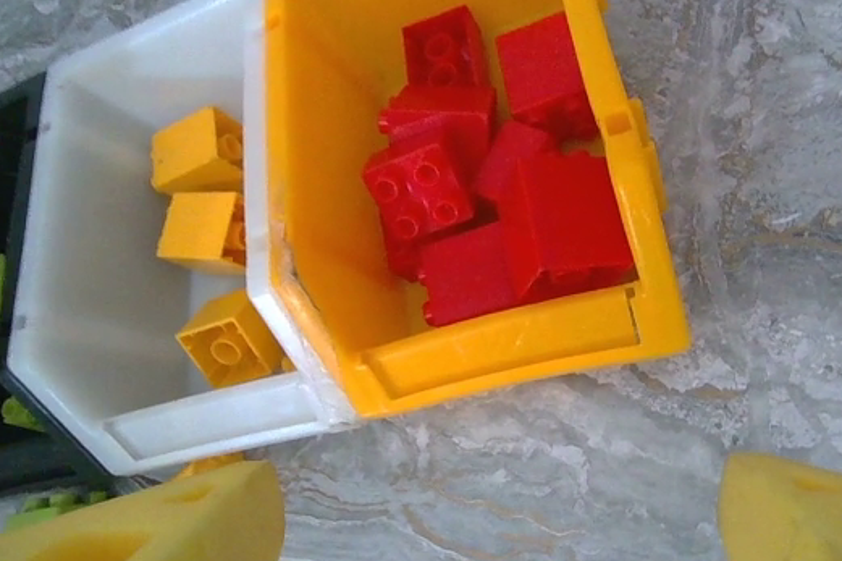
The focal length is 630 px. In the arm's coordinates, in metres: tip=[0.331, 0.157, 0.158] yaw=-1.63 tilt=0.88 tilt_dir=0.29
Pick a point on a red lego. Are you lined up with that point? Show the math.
Red lego: at (543, 80)
Spot straight below the gripper: (656, 489)
Offset right in the image ~ -0.021 m
Offset up in the image ~ 0.147 m
Image right, in the arm's axes = (cos(yaw), sin(yaw)) = (cos(-1.63), sin(-1.63)) = (-0.059, -0.998)
Image up, in the arm's axes = (-sin(yaw), cos(yaw)) = (0.998, -0.059)
Move = offset right * image right + offset up * image up = -0.021 * (-0.059, -0.998) + 0.147 * (0.998, -0.059) = (0.148, 0.012) m
Goal = tip + move = (0.331, 0.157) + (0.148, 0.012) = (0.479, 0.169) m
Length of the move = sqrt(0.148**2 + 0.012**2) = 0.148 m
Lined up (within 0.02 m)? 0.148 >= 0.02, so no
